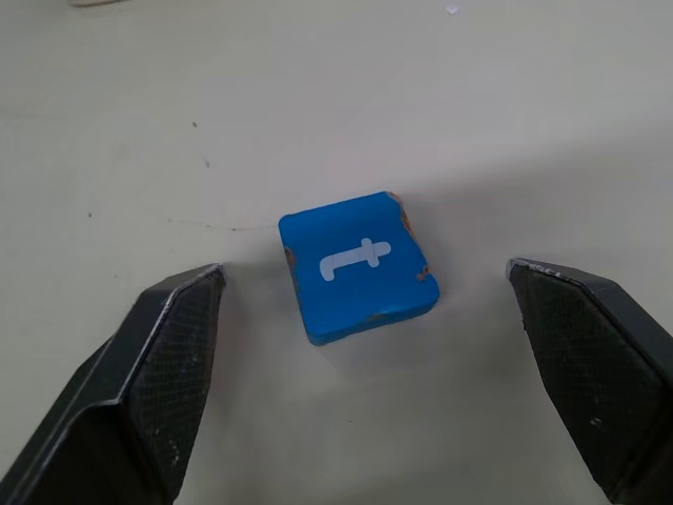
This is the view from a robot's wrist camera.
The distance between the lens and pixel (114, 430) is 5.7 cm.
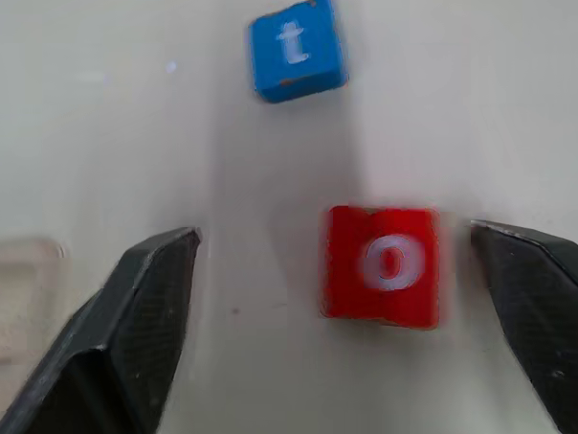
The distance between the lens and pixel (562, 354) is 6.9 cm.
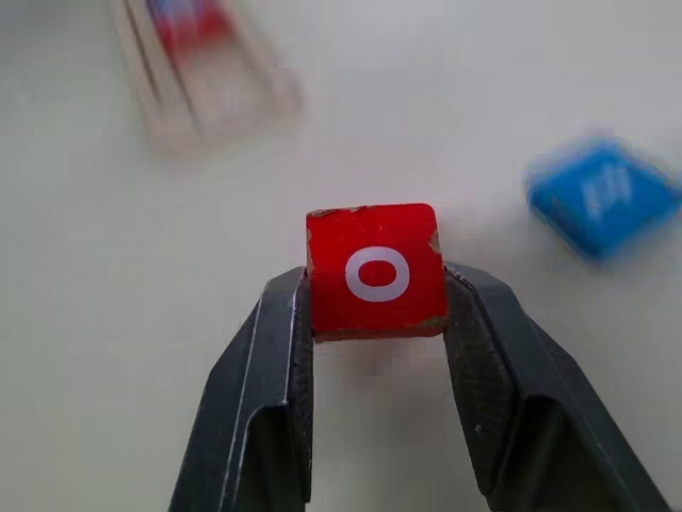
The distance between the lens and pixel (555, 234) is 12.3 cm.
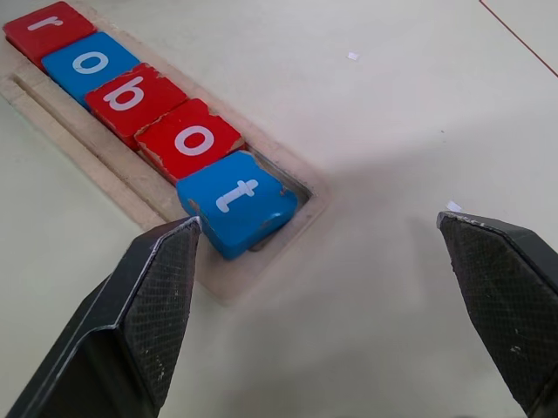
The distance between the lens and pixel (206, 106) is 13.7 cm.
